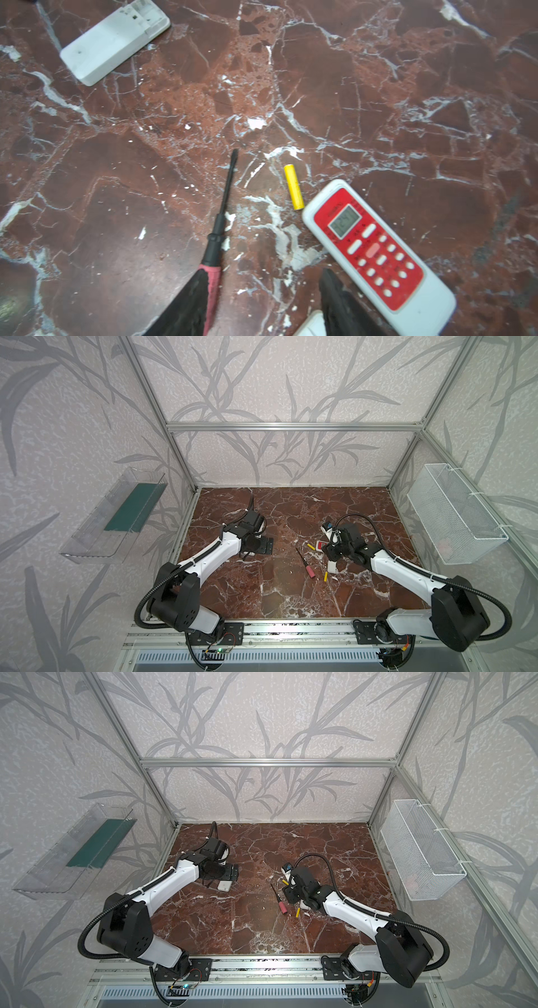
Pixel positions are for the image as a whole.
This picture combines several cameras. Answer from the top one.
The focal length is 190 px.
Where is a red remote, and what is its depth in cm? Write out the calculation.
Location: (378, 255)
Edges: (356, 284), (402, 241)
Apparent span = sqrt((402 - 356)^2 + (284 - 241)^2) = 63 px
Physical span ≈ 5.4 cm
Depth = focal length * physical span / apparent span = 190 * 5.4 / 63 = 16.3 cm
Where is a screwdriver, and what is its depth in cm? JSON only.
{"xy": [215, 241], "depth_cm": 17.1}
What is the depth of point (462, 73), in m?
0.227
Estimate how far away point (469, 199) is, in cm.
19.0
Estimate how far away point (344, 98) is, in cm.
22.2
